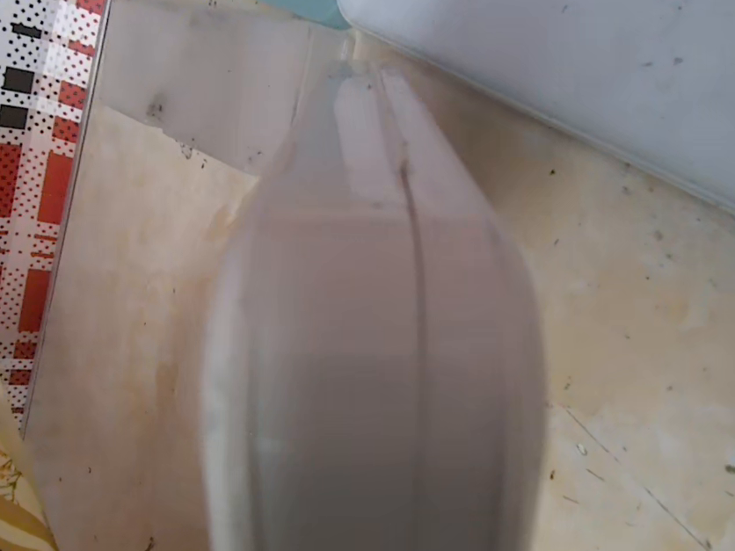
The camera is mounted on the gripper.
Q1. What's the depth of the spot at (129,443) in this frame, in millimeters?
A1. approx. 421mm

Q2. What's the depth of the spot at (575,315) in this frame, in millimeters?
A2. approx. 200mm

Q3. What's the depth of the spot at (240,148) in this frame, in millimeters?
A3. approx. 291mm

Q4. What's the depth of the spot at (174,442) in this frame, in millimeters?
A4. approx. 380mm

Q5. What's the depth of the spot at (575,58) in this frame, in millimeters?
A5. approx. 169mm

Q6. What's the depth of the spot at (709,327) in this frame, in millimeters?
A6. approx. 173mm

